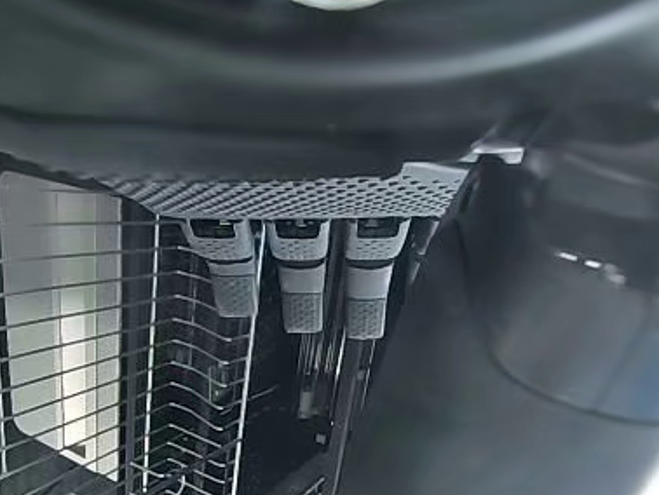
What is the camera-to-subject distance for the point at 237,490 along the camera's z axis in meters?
0.472

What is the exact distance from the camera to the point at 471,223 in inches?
2.44

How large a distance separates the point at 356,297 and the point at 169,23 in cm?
13.2

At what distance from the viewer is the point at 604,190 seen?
0.054 metres

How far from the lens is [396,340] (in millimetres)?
71

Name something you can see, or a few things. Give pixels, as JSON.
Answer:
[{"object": "dish", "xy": [46, 309]}]

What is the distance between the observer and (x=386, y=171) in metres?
0.066

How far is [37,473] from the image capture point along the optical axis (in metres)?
0.561

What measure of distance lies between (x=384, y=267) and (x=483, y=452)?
0.342 feet

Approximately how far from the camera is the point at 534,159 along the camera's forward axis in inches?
2.22

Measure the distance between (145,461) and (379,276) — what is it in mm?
431

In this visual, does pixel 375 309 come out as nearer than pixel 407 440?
No

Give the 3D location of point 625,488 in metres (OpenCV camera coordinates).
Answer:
(0.036, 0.029, 0.061)

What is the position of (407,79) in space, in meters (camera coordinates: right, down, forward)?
(0.008, -0.016, 0.054)

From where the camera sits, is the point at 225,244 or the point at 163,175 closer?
the point at 163,175

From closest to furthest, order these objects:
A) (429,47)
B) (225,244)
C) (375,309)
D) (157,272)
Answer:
(429,47) → (225,244) → (375,309) → (157,272)

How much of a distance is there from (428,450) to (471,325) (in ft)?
0.060

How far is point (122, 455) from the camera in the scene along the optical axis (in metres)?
0.508
